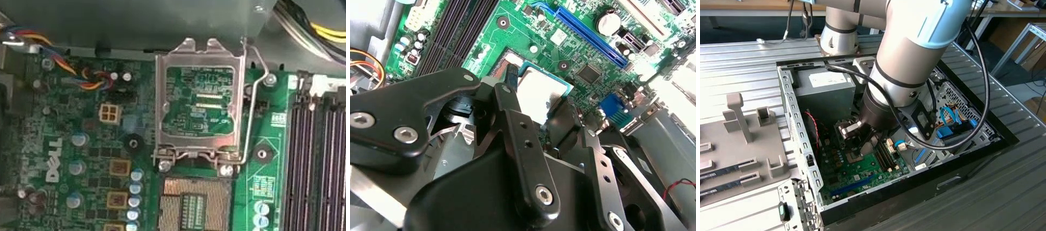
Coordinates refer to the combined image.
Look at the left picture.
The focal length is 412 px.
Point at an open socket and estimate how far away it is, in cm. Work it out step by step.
Pixel: (194, 213)
Edges: (159, 209), (230, 216)
Span in the image = √((230 - 159)² + (216 - 209)²) = 71 px
Actual span ≈ 4.1 cm
Distance = focal length × actual span / span in the image = 412 × 4.1 / 71 = 23.8 cm
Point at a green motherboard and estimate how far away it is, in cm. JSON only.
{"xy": [81, 203], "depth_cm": 23.8}
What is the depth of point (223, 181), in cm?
23.5
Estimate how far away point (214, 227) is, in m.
0.234
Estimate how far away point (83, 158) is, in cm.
24.3
